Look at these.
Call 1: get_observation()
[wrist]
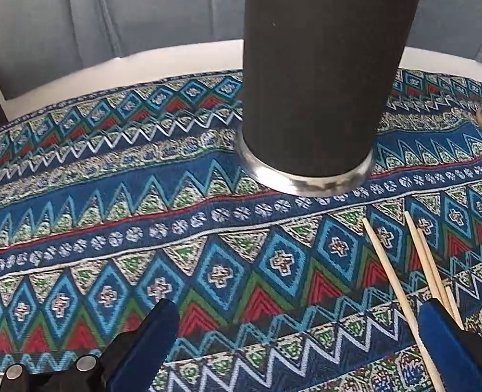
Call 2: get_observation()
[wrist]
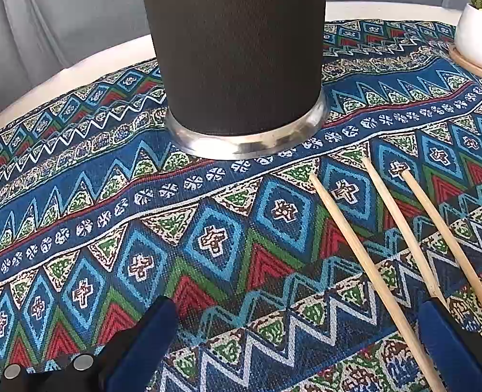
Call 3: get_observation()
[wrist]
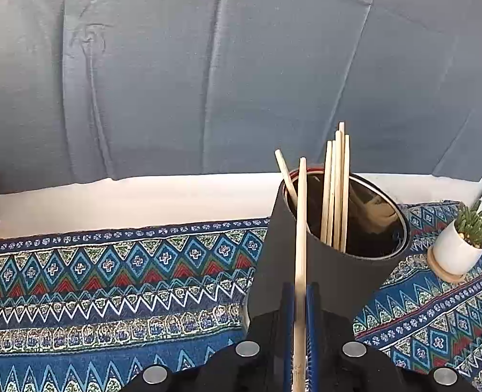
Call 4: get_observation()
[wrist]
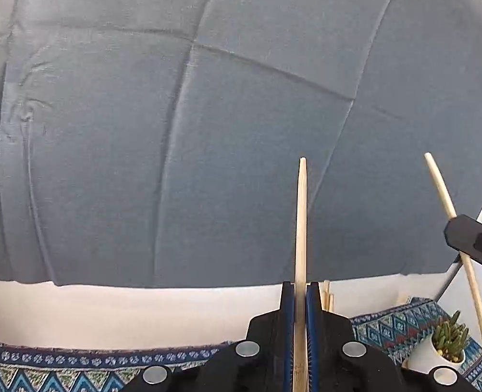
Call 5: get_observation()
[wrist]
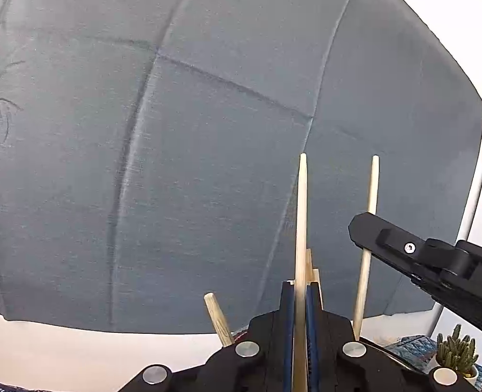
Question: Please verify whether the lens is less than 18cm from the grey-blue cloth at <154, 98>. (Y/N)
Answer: N

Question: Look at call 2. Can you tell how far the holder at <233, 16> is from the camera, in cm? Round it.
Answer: Maybe 12cm.

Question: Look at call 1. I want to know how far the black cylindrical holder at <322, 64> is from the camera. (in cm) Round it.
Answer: The black cylindrical holder at <322, 64> sits about 14cm away.

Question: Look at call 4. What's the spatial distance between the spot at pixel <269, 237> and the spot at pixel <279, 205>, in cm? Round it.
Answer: I'd say 5cm.

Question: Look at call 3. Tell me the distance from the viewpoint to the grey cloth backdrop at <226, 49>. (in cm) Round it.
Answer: Depth: 35cm.

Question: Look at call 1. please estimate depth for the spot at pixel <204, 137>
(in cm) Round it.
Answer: Close to 25cm.

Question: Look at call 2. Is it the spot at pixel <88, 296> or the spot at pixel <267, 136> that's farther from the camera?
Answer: The farther one is the spot at pixel <267, 136>.

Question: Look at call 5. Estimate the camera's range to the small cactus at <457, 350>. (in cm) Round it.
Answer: About 25cm from the camera.

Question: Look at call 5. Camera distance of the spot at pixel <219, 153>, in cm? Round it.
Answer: Around 32cm.

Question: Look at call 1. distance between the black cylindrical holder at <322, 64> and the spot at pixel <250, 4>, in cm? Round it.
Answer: Roughly 6cm in a straight line.

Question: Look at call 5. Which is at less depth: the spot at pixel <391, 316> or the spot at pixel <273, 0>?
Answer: The spot at pixel <273, 0>, it seems.

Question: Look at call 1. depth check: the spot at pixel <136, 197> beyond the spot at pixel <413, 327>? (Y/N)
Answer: Y

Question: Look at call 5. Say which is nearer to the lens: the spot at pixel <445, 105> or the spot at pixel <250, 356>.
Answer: The nearer one is the spot at pixel <250, 356>.

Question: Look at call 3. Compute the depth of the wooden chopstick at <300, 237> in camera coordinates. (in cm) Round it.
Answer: Somewhere near 15cm.

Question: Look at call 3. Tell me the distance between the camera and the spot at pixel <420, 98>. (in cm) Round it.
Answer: Depth: 45cm.

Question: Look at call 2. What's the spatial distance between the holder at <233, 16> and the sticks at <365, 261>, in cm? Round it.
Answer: It's about 13cm.

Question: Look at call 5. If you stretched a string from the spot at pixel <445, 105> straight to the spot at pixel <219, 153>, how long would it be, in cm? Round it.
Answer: About 51cm.

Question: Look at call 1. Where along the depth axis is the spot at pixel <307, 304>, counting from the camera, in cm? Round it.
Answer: Depth: 15cm.

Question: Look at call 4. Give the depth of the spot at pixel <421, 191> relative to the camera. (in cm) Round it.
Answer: Estimated at 47cm.

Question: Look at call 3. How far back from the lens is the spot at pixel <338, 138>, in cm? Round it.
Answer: Its depth is about 23cm.

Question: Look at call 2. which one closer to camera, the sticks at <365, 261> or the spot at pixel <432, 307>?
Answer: That's the spot at pixel <432, 307>.

